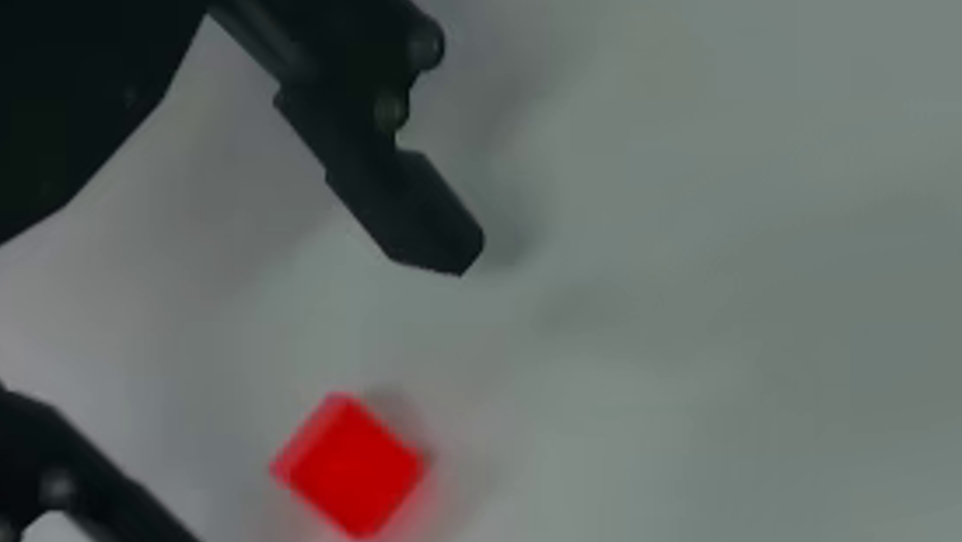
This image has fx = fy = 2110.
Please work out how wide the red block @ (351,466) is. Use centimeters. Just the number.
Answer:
1.9
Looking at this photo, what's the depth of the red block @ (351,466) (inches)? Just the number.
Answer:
12.3
